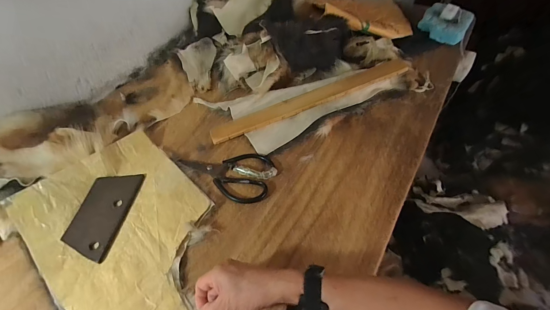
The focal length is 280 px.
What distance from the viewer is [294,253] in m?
0.475

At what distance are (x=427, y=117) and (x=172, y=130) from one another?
1.979 feet

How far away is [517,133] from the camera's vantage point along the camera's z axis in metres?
1.388

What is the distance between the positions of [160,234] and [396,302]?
391mm

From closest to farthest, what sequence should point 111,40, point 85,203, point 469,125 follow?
point 85,203 → point 111,40 → point 469,125

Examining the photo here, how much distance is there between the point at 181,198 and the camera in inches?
21.08

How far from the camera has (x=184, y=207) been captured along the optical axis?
0.524 metres

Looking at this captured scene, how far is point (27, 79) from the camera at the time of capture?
60.1cm

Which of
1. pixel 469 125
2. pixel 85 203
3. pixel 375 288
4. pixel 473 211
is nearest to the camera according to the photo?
pixel 375 288

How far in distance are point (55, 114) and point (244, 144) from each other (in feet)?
1.409

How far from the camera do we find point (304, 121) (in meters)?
0.628

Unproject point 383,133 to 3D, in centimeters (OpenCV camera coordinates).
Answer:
(24.4, -4.8, 62.6)

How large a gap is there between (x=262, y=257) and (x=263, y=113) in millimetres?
330

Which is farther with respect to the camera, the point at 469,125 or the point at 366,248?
the point at 469,125

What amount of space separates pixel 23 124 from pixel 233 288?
22.95 inches

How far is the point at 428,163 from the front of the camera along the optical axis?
1629 millimetres

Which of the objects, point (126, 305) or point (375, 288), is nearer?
point (375, 288)

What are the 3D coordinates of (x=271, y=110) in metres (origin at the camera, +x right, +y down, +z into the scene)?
(-0.008, -0.106, 0.663)

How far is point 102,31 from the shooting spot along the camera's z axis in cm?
67.9

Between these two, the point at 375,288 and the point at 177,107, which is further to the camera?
the point at 177,107

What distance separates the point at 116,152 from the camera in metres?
0.596

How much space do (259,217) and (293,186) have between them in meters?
0.091

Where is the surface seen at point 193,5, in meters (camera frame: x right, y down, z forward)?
(-0.253, -0.466, 0.865)
